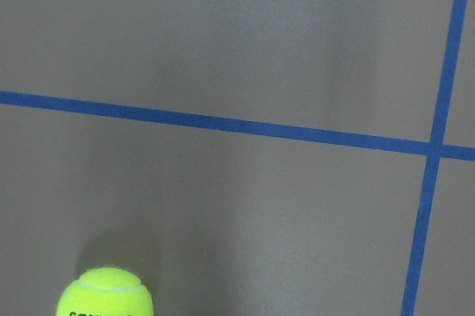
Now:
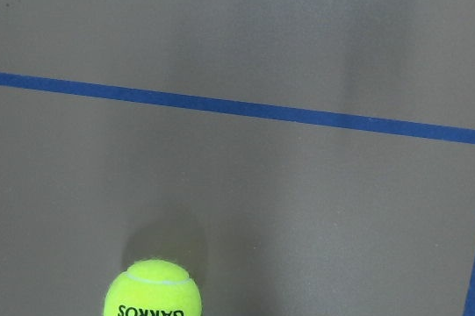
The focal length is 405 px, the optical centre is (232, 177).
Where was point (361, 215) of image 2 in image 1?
[305, 220]
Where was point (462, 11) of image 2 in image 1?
[392, 31]
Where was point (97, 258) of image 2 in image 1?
[51, 267]
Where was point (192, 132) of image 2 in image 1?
[144, 143]
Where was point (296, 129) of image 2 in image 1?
[243, 140]
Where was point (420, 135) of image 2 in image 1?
[357, 145]
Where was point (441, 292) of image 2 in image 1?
[380, 292]
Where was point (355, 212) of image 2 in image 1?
[299, 218]
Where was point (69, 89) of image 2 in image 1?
[22, 101]
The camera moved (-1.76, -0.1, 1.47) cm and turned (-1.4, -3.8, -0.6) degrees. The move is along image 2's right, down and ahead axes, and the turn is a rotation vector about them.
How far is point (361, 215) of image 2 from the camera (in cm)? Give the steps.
Same point in image 1: (305, 220)
Lens distortion: small
Corrected for the turn = (305, 220) rotated by (1.4, 3.8, 0.6) degrees = (332, 211)
Parallax in x = 332 - 361 = -29 px
Pixels from centre = 332 - 232 = 100 px
Depth = (focal length · move right - pixels from centre · move ahead) / parallax = (405 · (-1.76) - 100 · 1.47) / (-29) = (-712.8 - 147) / (-29) = -859.8 / (-29) = 29.6 cm
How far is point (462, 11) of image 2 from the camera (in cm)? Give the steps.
Same point in image 1: (392, 31)
Lens distortion: small
Corrected for the turn = (392, 31) rotated by (1.4, 3.8, 0.6) degrees = (427, 17)
Parallax in x = 427 - 462 = -35 px
Pixels from centre = 427 - 232 = 195 px
Depth = (focal length · move right - pixels from centre · move ahead) / parallax = (405 · (-1.76) - 195 · 1.47) / (-35) = (-712.8 - 286.65) / (-35) = -999.45 / (-35) = 28.6 cm
